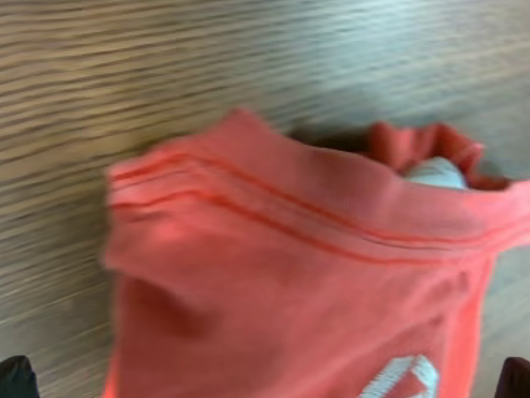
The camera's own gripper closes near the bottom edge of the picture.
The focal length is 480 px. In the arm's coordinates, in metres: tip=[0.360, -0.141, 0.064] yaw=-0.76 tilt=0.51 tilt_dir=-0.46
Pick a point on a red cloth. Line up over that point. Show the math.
Red cloth: pixel (300, 262)
Going straight down, the gripper lands at: (180, 275)
Gap right in the image ≈ 0.033 m
Gap up in the image ≈ 0.003 m
Image right, in the arm's axes = (cos(yaw), sin(yaw)) = (cos(-0.76), sin(-0.76)) = (0.725, -0.689)
Image up, in the arm's axes = (-sin(yaw), cos(yaw)) = (0.689, 0.725)
Move = gap right · image right + gap up · image up = 0.033 · (0.725, -0.689) + 0.003 · (0.689, 0.725) = (0.026, -0.021) m
New position = tip + move = (0.360, -0.141) + (0.026, -0.021) = (0.386, -0.162) m
Distance to move = √(0.026² + (-0.021)²) = 0.033 m
Lined up to begin with (within 0.02 m)? 0.033 ≥ 0.02, so no
